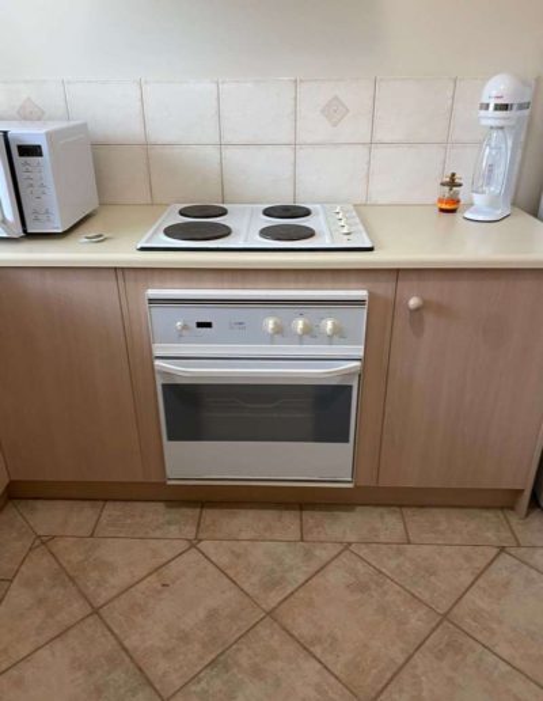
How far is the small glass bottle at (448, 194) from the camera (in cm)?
170.5
